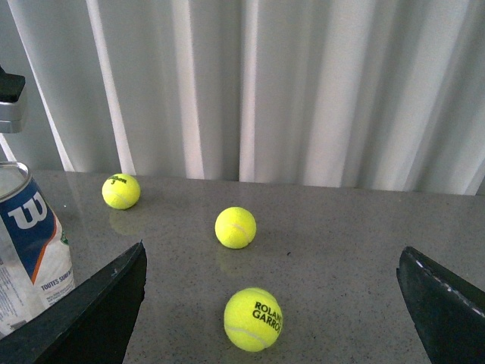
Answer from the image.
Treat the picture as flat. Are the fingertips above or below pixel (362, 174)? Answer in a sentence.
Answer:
The fingertips appear below pixel (362, 174) in the picture.
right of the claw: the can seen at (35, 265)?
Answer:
no
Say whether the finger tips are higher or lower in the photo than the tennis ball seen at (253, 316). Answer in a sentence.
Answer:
In the photo, the finger tips appear higher than the tennis ball seen at (253, 316).
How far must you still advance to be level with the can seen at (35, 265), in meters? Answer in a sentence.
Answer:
The fingertips would come level with the can seen at (35, 265) after a forward move of 0.107 m.
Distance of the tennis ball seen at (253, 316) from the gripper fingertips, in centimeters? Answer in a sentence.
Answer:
Distance from the claw tips to the tennis ball seen at (253, 316) is estimated at 25.8 cm.
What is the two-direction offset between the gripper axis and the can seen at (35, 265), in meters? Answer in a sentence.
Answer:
The alignment correction needed for the can seen at (35, 265) in the gripper's frame is 0.182 m left and 0.114 m down.
